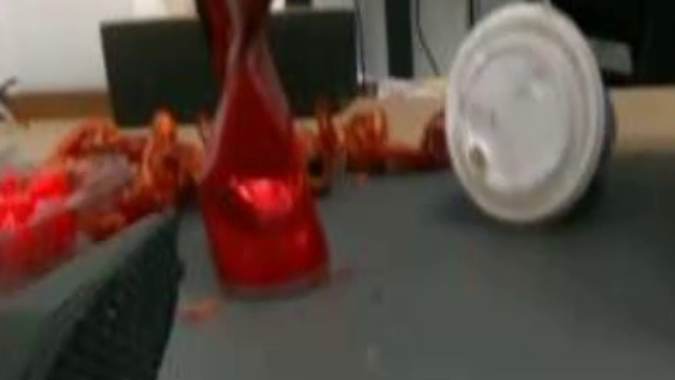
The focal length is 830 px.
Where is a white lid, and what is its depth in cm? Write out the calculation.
Pixel: (528, 90)
Opposite edges: (447, 112), (605, 112)
Size in the image = 605 − 447 = 158 px
Actual size ≈ 8.8 cm
Depth = focal length × actual size / size in the image = 830 × 8.8 / 158 = 46.2 cm
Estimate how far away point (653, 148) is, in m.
0.591
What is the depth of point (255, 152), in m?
0.380
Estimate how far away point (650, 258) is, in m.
0.401
